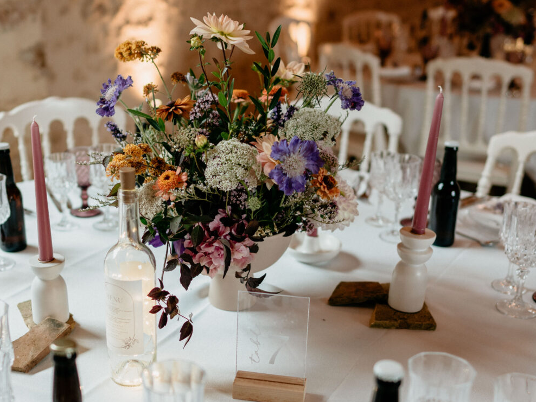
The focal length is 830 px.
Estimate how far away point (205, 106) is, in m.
1.131
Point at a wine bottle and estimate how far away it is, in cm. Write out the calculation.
Pixel: (128, 292)
Opposite edges: (128, 167), (131, 385)
Size in the image = sqrt((131 - 128)^2 + (385 - 167)^2) = 218 px
True size ≈ 28.0 cm
Distance from the camera = focal length * true size / size in the image = 830 * 28.0 / 218 = 106.6 cm
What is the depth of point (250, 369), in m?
1.073
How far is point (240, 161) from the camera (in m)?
1.044
